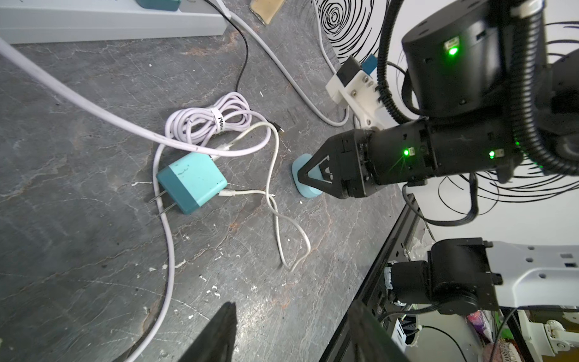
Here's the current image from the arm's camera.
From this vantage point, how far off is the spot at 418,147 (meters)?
0.191 m

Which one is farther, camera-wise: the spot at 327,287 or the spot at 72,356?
the spot at 327,287

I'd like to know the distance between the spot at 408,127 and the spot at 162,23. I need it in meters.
0.269 m

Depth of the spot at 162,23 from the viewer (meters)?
0.228 m

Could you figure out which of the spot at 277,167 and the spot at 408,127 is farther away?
the spot at 277,167

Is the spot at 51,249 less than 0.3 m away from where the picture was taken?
yes

